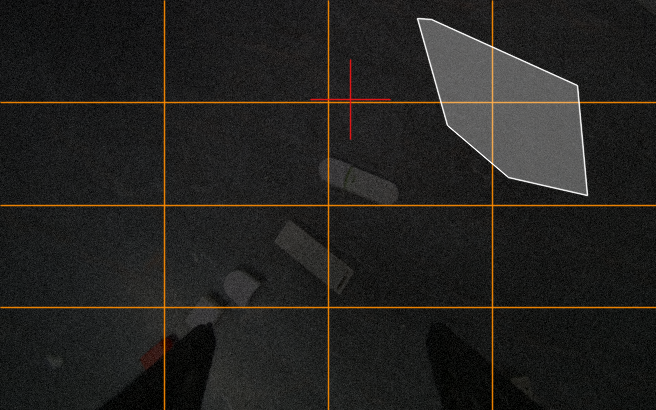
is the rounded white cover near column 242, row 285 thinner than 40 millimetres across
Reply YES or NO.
YES.
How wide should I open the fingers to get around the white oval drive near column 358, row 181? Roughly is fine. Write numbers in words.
Eighteen millimetres.
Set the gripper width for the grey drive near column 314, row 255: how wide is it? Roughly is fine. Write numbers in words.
Nineteen millimetres.
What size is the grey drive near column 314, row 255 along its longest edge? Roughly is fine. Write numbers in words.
Fifty-six millimetres.
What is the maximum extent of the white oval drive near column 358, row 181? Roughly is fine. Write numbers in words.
Sixty-two millimetres.
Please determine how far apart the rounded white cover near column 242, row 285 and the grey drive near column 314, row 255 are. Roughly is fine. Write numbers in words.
Fifty-one millimetres.
